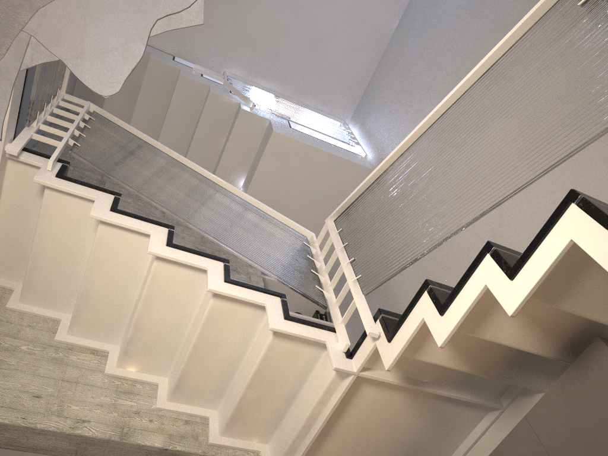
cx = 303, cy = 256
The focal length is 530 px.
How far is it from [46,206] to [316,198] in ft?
9.28

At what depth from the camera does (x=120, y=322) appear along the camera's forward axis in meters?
2.93

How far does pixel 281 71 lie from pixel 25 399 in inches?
164

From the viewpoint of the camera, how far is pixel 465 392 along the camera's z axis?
8.63 ft

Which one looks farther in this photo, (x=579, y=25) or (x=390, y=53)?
(x=390, y=53)

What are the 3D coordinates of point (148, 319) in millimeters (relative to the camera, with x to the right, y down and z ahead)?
(-812, 324, 2739)

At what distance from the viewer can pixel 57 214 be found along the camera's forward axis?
271 centimetres

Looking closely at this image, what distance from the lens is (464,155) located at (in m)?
1.98

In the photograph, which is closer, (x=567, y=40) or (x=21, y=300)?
(x=567, y=40)

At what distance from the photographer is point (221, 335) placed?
2.65 meters

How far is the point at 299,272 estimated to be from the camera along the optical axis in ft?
9.21

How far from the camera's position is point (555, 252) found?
1.52 metres

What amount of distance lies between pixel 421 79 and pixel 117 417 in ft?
12.0

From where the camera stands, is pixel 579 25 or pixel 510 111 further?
pixel 510 111

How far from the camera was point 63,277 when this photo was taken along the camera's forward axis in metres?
2.92

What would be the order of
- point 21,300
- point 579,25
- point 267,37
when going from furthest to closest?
point 267,37
point 21,300
point 579,25

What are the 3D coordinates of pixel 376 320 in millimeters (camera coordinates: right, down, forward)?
(323, 284, 2334)

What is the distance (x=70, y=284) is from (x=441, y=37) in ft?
11.7

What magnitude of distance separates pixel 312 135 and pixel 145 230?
15.9 feet

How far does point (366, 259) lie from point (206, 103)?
3.07 metres

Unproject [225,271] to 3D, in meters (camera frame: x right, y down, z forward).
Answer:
(-0.38, 0.07, 2.58)

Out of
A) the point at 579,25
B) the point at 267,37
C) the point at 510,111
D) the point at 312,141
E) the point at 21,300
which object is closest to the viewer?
the point at 579,25

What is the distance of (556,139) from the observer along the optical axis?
5.14 ft
